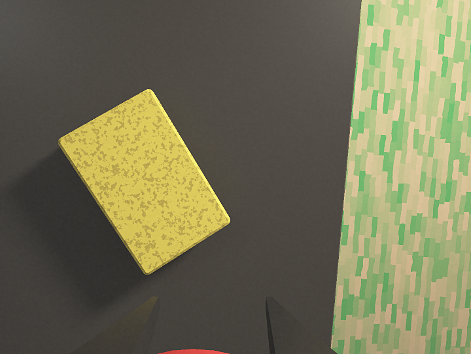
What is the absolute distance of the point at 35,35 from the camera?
25.9 cm

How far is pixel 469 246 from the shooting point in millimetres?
1441

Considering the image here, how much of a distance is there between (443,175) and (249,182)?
1.352 meters

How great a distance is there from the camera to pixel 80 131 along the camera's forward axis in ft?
0.802

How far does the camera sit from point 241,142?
0.953 ft

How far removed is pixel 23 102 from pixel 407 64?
138.5cm

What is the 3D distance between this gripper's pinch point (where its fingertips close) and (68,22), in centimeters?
22.4

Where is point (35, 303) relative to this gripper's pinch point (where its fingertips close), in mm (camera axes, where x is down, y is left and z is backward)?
(42, 135, -122)

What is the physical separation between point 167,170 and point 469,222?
60.04 inches

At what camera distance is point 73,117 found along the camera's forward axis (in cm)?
26.7

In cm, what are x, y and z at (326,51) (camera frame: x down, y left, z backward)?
(-10.0, -7.3, -29.9)

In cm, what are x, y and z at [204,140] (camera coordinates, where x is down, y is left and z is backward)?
(-2.8, 2.3, -28.5)

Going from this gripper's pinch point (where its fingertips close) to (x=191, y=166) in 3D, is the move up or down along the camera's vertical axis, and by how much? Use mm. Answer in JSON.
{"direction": "up", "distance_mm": 56}

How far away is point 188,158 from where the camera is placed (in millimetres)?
259

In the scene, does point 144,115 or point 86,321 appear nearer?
point 144,115

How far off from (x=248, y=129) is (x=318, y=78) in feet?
0.234

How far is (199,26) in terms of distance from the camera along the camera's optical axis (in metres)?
0.280

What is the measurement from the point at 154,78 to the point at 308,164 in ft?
0.454

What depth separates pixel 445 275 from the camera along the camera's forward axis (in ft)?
4.685

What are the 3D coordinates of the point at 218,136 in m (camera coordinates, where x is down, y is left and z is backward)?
(-0.031, 0.013, -0.287)

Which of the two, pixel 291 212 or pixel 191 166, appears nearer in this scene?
pixel 191 166

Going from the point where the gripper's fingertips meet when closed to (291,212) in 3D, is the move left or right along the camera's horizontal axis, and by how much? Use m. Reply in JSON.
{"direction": "right", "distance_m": 0.054}

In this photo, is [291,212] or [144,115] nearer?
[144,115]

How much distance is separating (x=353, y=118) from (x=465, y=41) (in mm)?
539

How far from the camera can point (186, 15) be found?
0.278 m
